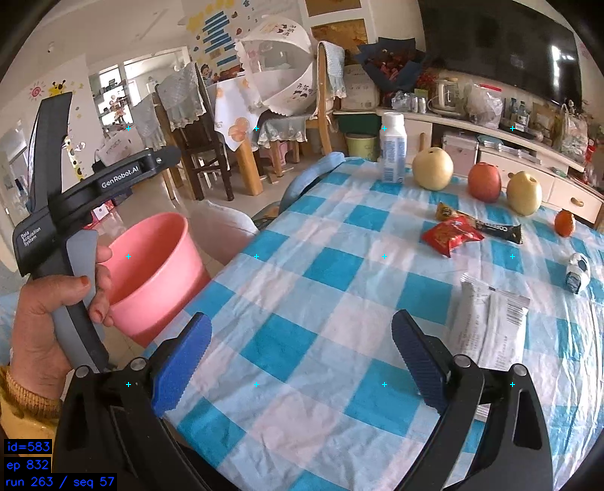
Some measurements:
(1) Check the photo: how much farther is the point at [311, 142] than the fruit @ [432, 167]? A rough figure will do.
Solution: About 147 centimeters.
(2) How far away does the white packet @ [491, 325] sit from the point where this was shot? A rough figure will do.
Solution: About 15 centimeters.
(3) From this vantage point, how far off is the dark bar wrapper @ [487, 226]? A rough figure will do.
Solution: About 26 centimeters.
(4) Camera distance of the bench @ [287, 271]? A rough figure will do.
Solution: About 27 centimeters.
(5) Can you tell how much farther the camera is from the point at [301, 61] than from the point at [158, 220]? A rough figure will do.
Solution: About 66 centimeters.
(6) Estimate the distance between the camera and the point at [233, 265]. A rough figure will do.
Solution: About 30 centimeters.
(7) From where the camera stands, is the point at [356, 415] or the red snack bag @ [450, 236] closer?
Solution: The point at [356, 415].
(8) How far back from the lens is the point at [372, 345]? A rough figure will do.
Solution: About 19 centimeters.
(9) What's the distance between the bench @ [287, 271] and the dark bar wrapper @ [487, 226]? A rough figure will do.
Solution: About 29 centimeters.
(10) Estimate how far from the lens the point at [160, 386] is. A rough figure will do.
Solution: About 6 centimeters.
